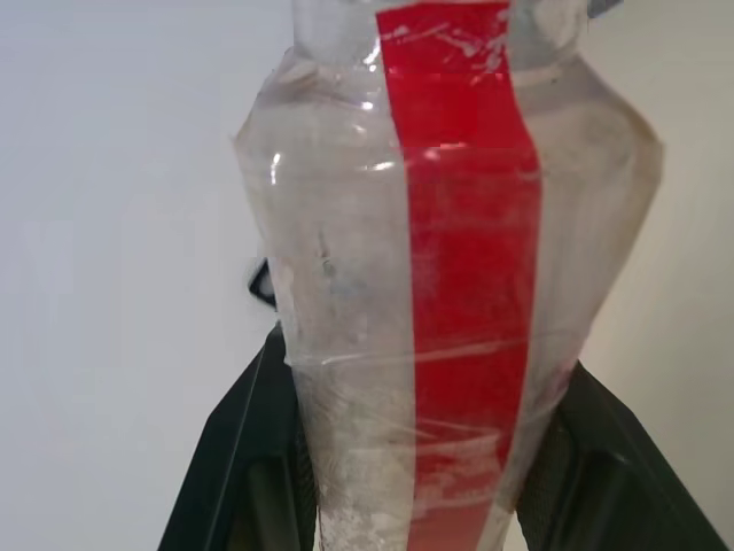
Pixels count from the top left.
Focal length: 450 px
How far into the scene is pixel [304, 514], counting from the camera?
roughly 2.7 inches
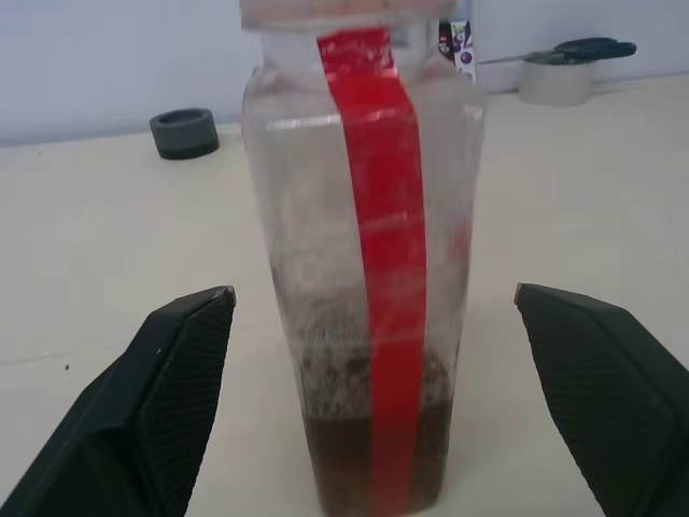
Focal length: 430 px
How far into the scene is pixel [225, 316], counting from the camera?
roughly 3.8 inches
